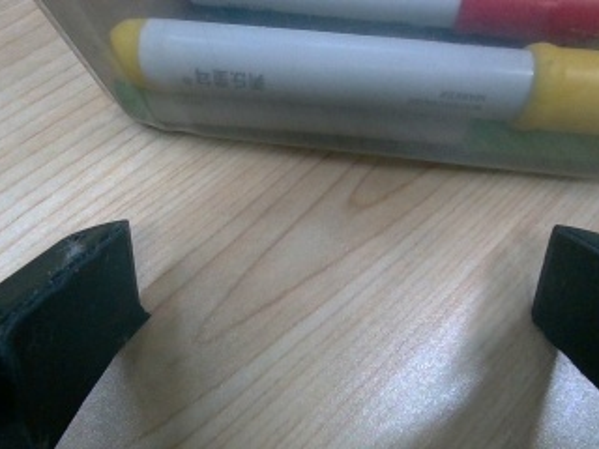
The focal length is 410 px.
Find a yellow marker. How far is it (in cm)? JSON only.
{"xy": [549, 88], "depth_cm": 8.2}
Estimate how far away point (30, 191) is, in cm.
11.0
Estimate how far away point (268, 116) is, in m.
0.100
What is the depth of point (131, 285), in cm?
8.2
